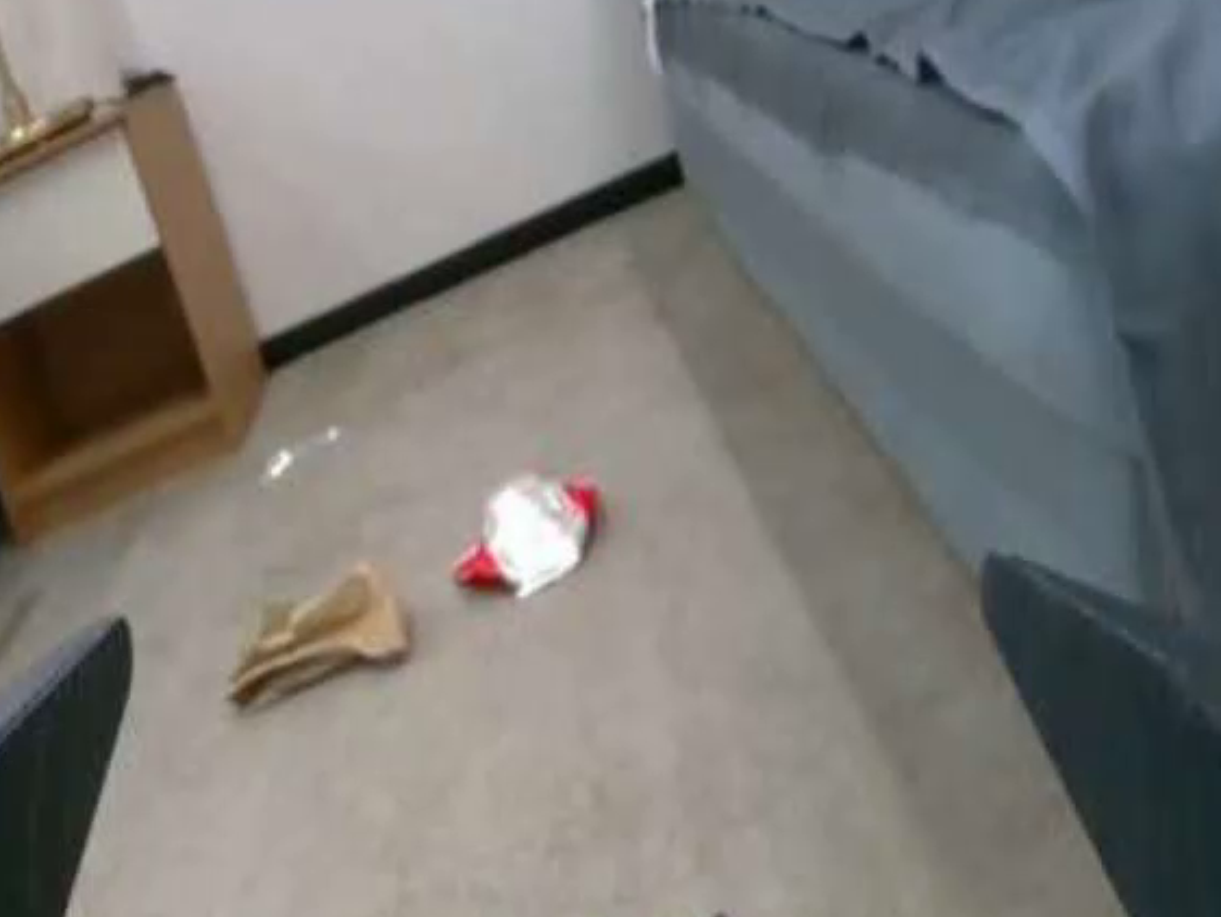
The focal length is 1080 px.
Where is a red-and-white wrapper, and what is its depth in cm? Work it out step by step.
Pixel: (537, 522)
Endpoints: (485, 513), (581, 561)
Size in the image = sqrt((581 - 485)^2 + (561 - 513)^2) = 107 px
Real size ≈ 10.0 cm
Distance from the camera = focal length * real size / size in the image = 1080 * 10.0 / 107 = 100.9 cm
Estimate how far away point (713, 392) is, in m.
1.23
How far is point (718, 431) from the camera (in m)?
1.16
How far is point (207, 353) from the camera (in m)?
1.72
